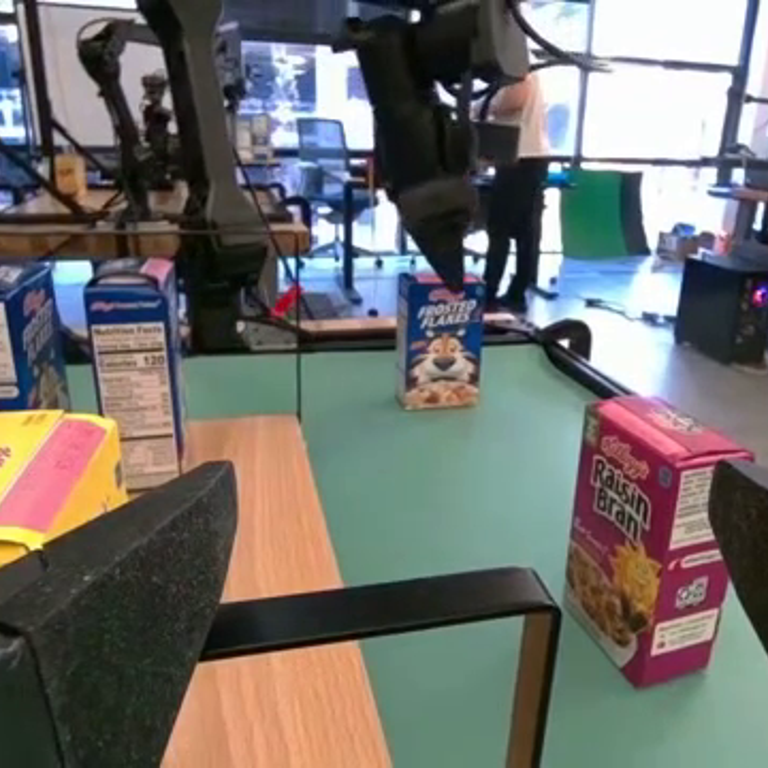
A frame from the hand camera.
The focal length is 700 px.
> Using clock directions with 12 straight ahead, is the yellow box at (18,478) nearer 3 o'clock or 9 o'clock for someone behind the camera facing the same way?
9 o'clock
> If the image were rotated by four quarter turns, would the yellow box at (18,478) sit on the right or left?
left
